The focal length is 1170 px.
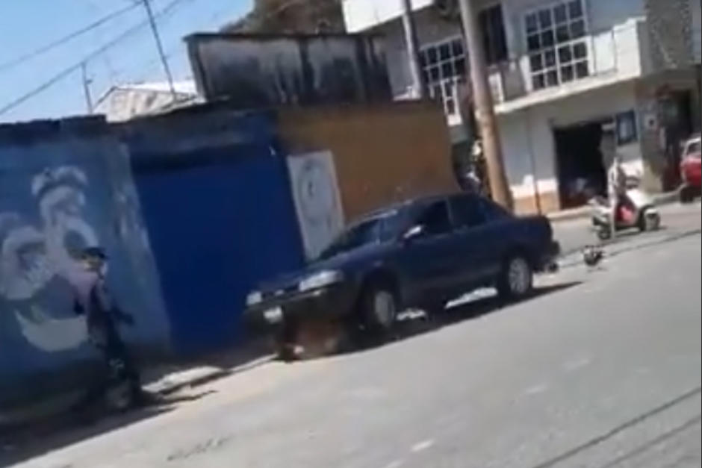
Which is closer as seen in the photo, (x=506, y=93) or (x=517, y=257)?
(x=517, y=257)

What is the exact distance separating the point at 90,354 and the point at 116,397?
1.67 metres

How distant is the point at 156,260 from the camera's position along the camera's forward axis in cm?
1320

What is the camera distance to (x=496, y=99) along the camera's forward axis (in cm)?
2411

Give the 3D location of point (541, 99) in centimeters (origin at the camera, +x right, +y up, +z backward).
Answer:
(351, 248, -2156)

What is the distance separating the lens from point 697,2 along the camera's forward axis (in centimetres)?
259

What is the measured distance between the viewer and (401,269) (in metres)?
11.4

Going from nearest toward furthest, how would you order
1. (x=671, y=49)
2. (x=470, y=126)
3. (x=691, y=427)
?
1. (x=691, y=427)
2. (x=671, y=49)
3. (x=470, y=126)

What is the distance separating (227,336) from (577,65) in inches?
295

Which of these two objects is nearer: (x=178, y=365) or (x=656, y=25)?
(x=656, y=25)

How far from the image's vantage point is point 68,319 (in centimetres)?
1206

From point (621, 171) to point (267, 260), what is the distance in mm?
11050

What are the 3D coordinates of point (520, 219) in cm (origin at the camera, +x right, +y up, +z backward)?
(186, 16, -1282)

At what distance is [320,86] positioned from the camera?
17297 millimetres

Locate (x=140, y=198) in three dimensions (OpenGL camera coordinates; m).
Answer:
(-2.37, 0.40, -13.14)

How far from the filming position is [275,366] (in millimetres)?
11109

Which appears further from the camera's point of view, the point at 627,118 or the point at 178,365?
the point at 178,365

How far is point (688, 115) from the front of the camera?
10.2 feet

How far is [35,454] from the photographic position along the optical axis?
30.2 ft

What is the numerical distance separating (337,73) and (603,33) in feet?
21.3

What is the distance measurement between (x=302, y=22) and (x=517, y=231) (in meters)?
12.0

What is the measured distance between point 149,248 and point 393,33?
9999mm

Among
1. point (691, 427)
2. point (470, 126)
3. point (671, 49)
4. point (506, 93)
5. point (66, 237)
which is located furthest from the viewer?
point (506, 93)
